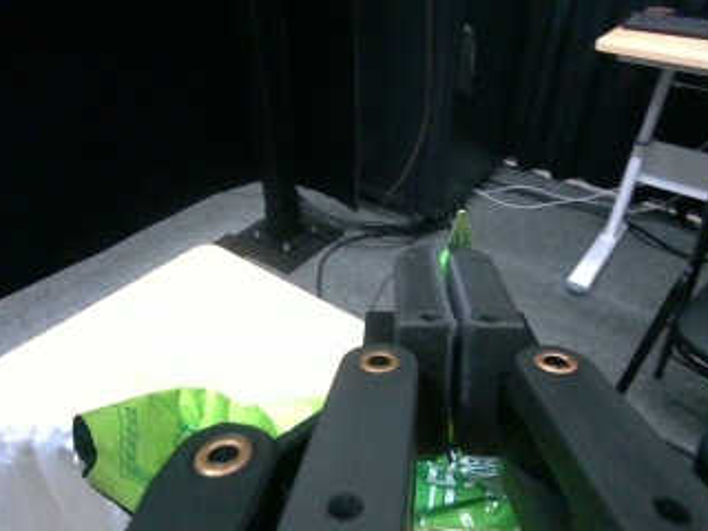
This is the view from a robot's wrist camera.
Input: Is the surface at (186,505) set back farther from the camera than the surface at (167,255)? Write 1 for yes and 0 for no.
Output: 0
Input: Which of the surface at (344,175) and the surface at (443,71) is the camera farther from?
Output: the surface at (344,175)
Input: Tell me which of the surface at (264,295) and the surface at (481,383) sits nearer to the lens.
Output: the surface at (481,383)
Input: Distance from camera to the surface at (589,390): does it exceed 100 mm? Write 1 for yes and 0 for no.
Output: 0
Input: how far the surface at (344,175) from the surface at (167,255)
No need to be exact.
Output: 611 mm
